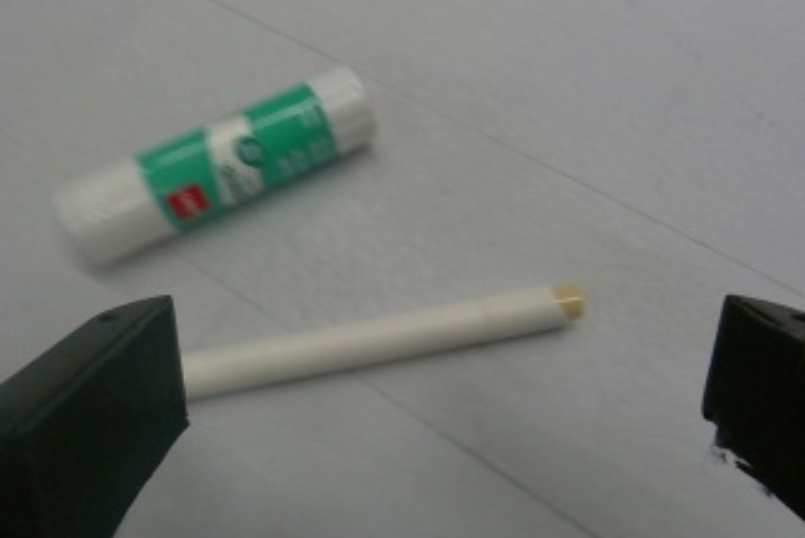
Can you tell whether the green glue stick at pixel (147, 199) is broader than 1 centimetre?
yes
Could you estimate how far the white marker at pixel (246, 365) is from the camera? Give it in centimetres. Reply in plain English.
Roughly 15.2 centimetres from the viewpoint.
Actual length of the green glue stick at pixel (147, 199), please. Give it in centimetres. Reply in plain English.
Roughly 9.6 centimetres.
